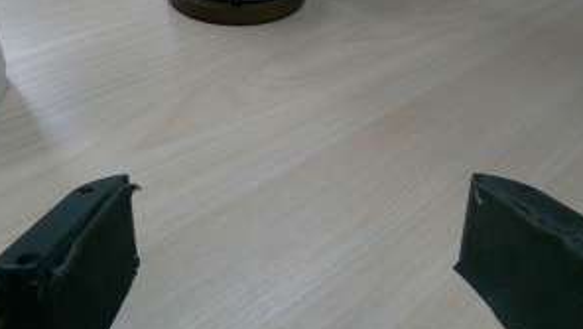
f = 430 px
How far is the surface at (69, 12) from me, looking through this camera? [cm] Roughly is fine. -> Approximately 29 centimetres.
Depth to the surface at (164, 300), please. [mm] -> Roughly 149 millimetres from the viewpoint.
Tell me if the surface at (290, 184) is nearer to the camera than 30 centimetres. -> yep
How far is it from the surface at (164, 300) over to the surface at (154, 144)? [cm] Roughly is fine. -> 8 centimetres
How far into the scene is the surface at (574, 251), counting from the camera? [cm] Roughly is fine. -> Maybe 7 centimetres.
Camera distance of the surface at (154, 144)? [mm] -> I'd say 204 millimetres.
